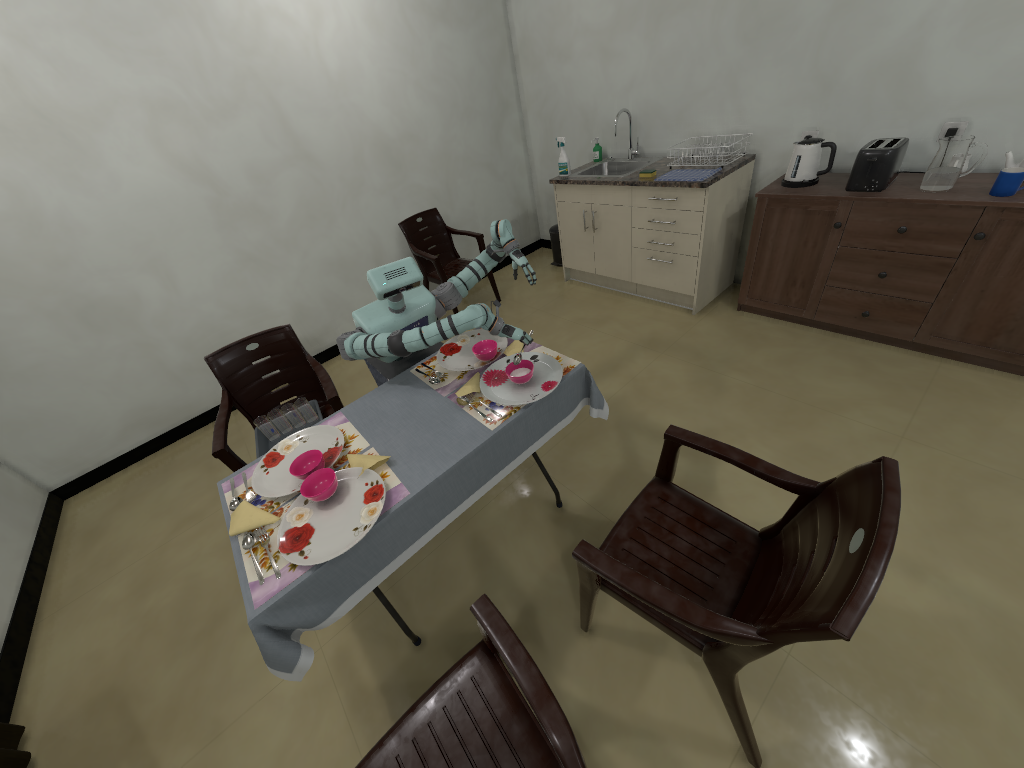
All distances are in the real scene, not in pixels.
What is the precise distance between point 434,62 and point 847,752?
4.387 m

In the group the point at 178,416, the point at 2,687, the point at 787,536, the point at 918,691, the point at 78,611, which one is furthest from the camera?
the point at 178,416

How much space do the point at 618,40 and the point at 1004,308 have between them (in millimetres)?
2791

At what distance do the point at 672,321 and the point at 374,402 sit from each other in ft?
7.325

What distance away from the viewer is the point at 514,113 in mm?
3644

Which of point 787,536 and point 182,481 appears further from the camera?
point 182,481

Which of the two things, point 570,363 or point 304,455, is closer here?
point 304,455

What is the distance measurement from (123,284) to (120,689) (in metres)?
2.208

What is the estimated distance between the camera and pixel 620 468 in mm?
1896

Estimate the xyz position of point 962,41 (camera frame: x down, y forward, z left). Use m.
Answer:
(-1.539, 1.702, -2.025)

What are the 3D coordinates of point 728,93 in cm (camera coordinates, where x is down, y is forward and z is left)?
(-185.9, 242.4, -138.6)

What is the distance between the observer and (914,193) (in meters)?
1.820

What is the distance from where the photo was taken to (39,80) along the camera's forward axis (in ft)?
6.270

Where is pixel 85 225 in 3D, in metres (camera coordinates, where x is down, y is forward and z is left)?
(-0.914, 2.184, 2.459)

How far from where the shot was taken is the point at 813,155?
2.077 m

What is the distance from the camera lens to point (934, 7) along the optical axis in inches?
67.29

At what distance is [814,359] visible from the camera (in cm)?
221.3

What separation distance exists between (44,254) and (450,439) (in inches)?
107.92

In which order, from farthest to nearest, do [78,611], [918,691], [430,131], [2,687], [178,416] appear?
1. [430,131]
2. [178,416]
3. [78,611]
4. [2,687]
5. [918,691]

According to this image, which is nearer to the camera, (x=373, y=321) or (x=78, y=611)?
(x=373, y=321)

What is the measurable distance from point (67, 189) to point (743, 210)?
4136 millimetres

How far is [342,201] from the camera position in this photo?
117.36 inches

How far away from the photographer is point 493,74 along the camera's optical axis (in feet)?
11.073
